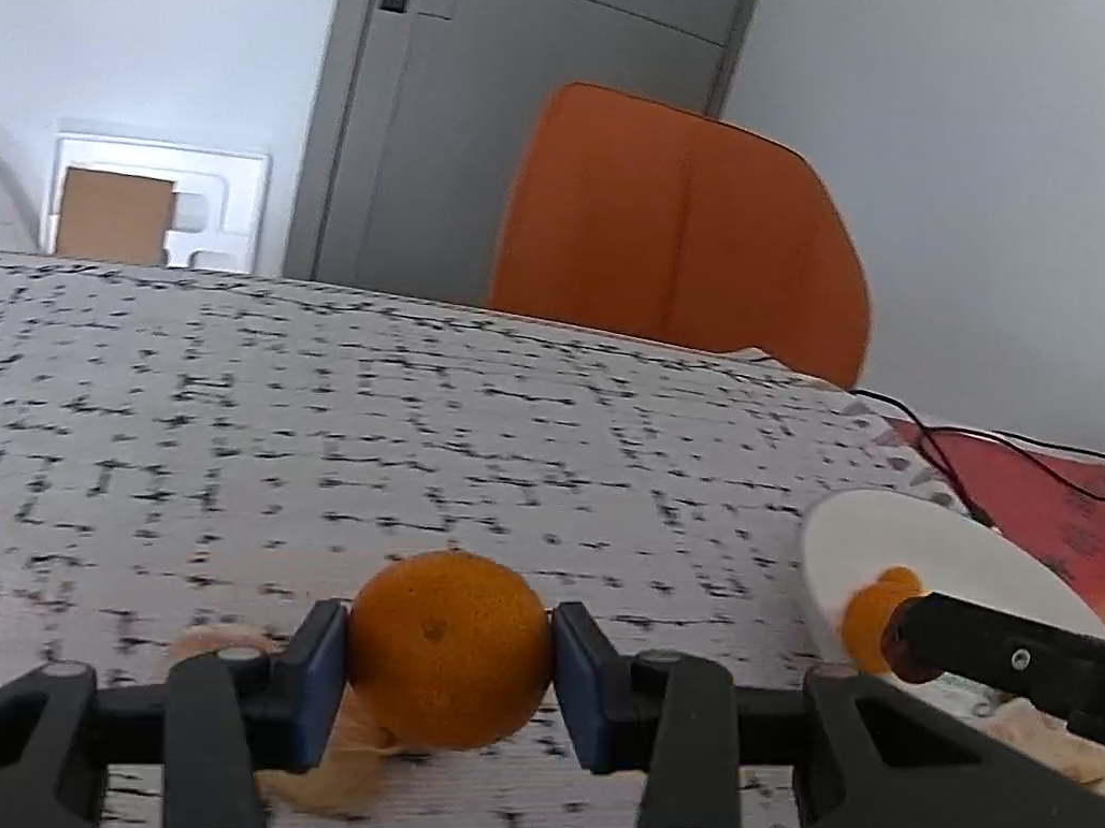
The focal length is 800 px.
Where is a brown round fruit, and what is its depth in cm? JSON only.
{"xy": [446, 632], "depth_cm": 12.7}
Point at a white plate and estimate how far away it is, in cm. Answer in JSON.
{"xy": [858, 535], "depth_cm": 32.9}
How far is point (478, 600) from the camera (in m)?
0.131
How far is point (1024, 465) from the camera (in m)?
0.580
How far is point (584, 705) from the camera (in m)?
0.108
